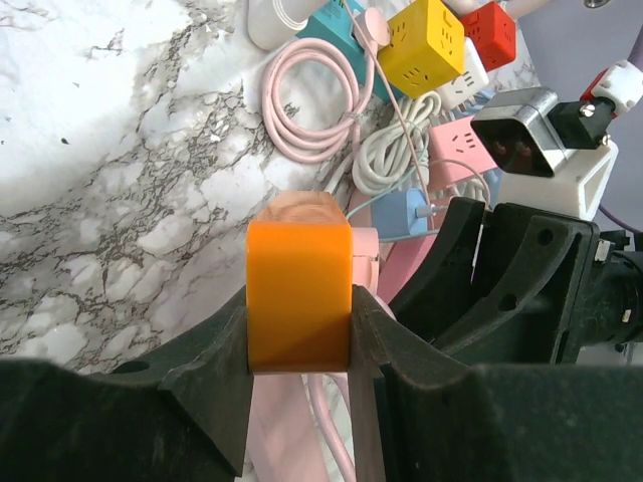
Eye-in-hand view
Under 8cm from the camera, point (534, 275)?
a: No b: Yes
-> a
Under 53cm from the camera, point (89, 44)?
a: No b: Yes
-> b
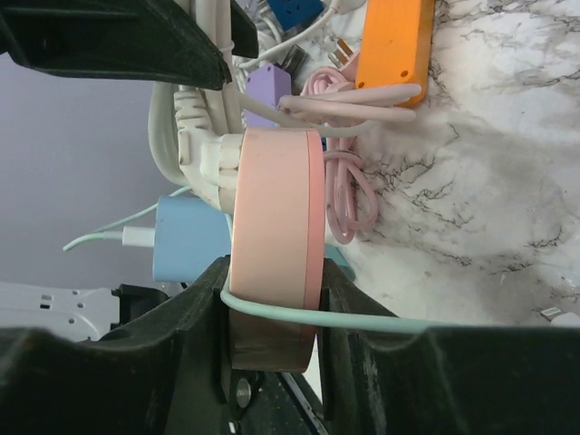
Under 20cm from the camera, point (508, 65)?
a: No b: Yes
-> a
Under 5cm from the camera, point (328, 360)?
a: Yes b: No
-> b
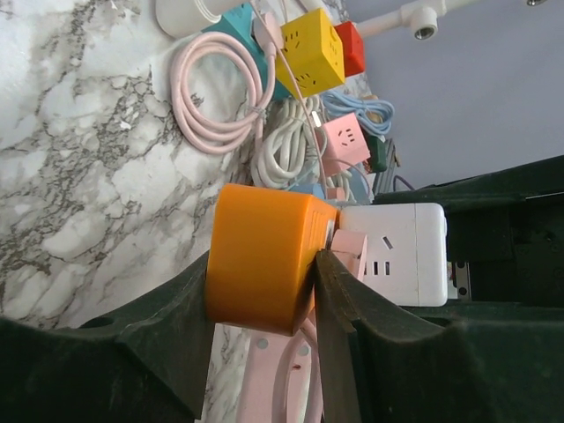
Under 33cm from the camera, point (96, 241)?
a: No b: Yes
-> b
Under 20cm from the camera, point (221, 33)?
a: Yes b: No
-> b
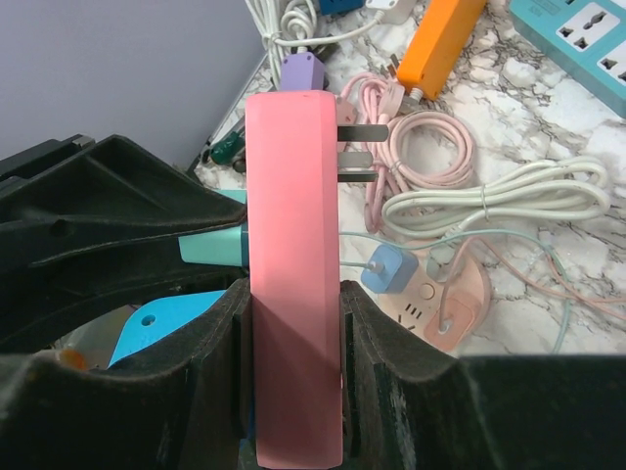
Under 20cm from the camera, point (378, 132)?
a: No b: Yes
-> b
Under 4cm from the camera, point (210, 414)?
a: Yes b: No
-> b
